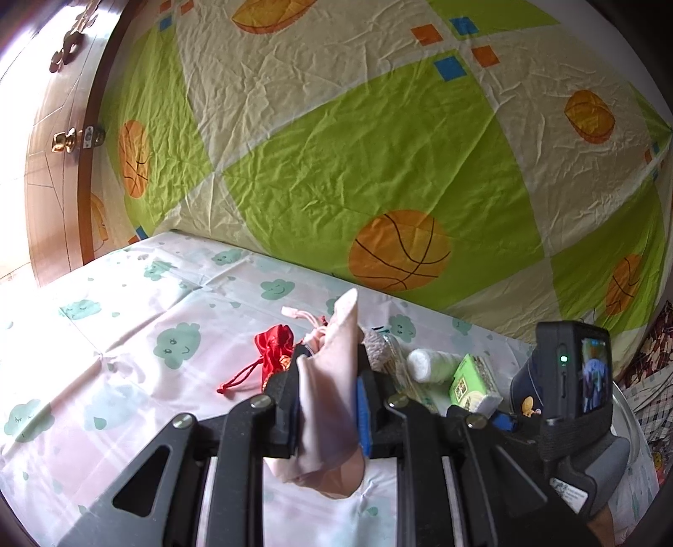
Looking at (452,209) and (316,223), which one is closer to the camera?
(452,209)

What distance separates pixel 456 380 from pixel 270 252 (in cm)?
33.9

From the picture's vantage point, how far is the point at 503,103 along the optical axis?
0.747ft

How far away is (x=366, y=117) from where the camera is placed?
11.27 inches

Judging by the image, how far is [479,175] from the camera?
285 millimetres

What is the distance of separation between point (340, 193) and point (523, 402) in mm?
362

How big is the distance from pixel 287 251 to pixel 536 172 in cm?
41.7

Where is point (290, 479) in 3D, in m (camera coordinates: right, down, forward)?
(-0.015, 0.073, 0.078)

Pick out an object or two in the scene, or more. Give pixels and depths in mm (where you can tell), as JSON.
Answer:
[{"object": "red drawstring pouch", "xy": [273, 353], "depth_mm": 210}, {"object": "brass knob", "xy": [62, 141]}, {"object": "pale pink drawstring pouch", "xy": [332, 379], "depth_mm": 94}]

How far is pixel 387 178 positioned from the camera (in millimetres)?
317

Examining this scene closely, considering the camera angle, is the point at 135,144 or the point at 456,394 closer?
the point at 456,394

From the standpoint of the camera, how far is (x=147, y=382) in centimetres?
16.6

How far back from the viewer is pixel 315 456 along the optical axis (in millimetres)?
75

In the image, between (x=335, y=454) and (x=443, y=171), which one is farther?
(x=443, y=171)

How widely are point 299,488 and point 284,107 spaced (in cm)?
42.7

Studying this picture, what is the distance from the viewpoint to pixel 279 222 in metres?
0.382

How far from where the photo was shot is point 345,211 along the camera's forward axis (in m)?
0.353

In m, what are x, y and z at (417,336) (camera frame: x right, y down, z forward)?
(0.125, 0.069, 0.345)
